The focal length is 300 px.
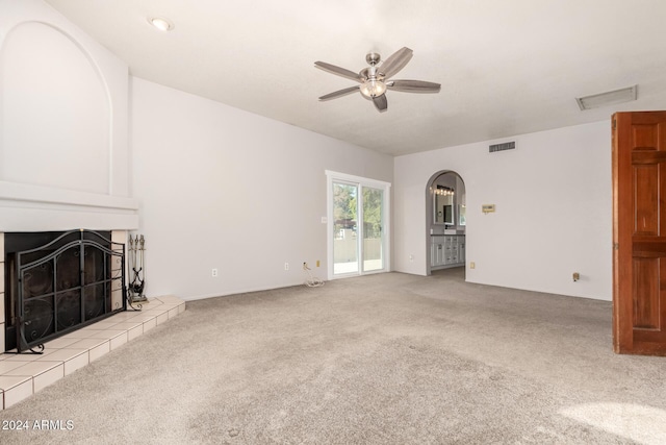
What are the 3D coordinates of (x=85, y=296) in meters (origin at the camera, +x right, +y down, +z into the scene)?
(-2.25, 0.67, 2.74)

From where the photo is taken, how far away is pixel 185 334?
2.82 meters

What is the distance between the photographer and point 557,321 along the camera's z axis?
3.38 metres

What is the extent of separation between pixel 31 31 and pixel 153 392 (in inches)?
112

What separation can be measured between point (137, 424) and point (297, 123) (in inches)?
178

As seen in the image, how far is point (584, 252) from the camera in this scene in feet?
15.8

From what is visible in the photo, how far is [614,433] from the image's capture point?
1494 mm

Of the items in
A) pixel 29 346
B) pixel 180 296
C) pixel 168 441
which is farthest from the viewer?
pixel 180 296

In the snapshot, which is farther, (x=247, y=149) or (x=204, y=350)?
(x=247, y=149)

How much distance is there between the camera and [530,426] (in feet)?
5.05

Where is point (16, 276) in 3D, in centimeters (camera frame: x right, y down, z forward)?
(-221, 38, 210)

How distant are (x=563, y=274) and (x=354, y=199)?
3902 mm

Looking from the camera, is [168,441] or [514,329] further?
[514,329]

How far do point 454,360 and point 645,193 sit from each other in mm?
2146

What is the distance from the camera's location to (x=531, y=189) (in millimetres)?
5301

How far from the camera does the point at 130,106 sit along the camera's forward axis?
3566 mm

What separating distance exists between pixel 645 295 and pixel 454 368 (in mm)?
1856

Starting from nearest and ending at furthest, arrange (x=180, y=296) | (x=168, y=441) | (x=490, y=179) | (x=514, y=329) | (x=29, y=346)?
(x=168, y=441) → (x=29, y=346) → (x=514, y=329) → (x=180, y=296) → (x=490, y=179)

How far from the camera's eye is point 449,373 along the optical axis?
209 cm

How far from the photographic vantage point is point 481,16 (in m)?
2.45

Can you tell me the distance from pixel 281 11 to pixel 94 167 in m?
2.27

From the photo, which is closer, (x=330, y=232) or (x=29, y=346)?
(x=29, y=346)

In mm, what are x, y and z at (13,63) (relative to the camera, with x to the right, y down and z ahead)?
(-2356, -1172, 2217)
